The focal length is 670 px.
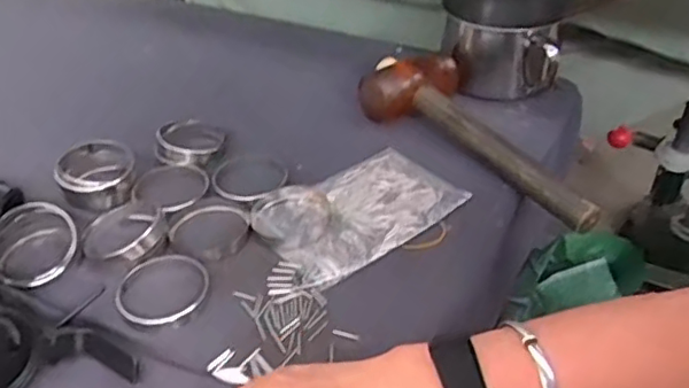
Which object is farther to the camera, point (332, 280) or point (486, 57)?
point (486, 57)

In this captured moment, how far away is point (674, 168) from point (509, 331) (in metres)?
0.844

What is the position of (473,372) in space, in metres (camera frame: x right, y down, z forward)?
(0.070, 0.097, 0.366)

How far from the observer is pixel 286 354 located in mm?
487

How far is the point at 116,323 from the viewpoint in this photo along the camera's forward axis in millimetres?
513

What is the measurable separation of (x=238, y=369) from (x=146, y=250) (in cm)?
15.2

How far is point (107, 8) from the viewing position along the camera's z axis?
3.277 ft

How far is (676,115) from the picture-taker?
3.680 feet

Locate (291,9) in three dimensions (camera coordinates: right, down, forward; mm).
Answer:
(-83, -285, 1037)

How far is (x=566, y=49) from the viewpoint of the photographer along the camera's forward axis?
86.4 cm

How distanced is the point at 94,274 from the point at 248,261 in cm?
12.7

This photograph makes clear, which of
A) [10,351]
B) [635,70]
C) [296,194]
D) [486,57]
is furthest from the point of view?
[635,70]

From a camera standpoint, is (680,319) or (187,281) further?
(187,281)

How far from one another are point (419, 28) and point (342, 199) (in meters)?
0.449

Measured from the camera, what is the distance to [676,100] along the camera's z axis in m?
0.839

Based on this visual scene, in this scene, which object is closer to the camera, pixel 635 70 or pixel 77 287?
pixel 77 287

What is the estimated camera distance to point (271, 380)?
0.379 meters

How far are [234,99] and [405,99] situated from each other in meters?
0.371

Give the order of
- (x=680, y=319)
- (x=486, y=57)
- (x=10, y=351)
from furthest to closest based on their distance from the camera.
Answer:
(x=486, y=57) > (x=10, y=351) > (x=680, y=319)

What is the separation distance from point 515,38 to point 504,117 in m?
0.087

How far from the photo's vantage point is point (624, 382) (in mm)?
354

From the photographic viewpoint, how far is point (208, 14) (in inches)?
37.51

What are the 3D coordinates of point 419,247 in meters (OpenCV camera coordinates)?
(0.064, 0.045, 0.567)
